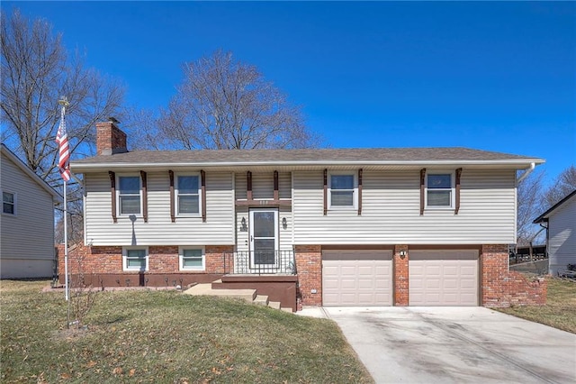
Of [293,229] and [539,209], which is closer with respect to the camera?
[293,229]

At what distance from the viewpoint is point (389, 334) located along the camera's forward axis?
287 inches

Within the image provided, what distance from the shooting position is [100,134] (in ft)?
39.2

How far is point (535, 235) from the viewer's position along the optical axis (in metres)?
32.9

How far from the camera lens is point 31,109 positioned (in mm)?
19719

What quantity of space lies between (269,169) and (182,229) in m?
3.29

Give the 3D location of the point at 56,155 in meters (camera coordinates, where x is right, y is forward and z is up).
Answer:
(-14.06, 20.91, 2.21)

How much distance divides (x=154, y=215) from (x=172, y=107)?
1441cm

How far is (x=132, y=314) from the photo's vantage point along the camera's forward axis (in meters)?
6.50

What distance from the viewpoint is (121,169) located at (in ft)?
34.8

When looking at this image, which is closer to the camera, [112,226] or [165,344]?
[165,344]

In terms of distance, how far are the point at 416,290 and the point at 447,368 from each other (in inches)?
226

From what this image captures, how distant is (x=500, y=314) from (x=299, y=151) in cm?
784

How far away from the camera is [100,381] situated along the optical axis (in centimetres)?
417

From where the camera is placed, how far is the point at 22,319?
6.25m

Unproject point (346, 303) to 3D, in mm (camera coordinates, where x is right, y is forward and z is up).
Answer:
(1811, 10750, -3468)

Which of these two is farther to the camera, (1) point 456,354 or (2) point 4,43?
(2) point 4,43

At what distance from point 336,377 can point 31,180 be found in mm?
16022

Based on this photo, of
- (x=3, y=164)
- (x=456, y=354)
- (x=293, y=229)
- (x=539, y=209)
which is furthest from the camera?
(x=539, y=209)

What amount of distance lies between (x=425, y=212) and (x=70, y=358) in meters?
9.49

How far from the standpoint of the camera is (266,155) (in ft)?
38.1

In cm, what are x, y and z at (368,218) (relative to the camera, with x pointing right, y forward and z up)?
(249, 1064, -82)

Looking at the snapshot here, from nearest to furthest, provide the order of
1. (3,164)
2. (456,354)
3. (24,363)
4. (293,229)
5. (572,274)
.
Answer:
(24,363) < (456,354) < (293,229) < (3,164) < (572,274)
